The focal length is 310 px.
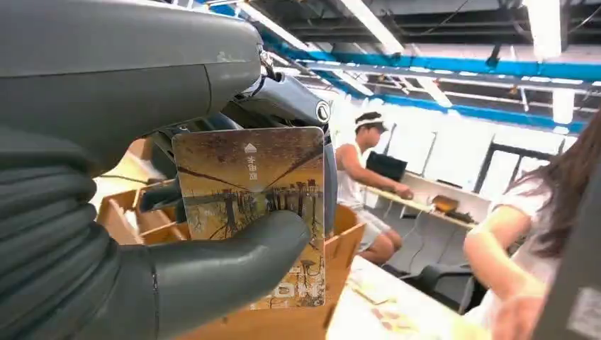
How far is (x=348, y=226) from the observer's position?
0.275m

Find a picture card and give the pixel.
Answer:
(256, 184)

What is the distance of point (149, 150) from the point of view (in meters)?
0.891

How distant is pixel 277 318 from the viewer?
0.780 feet
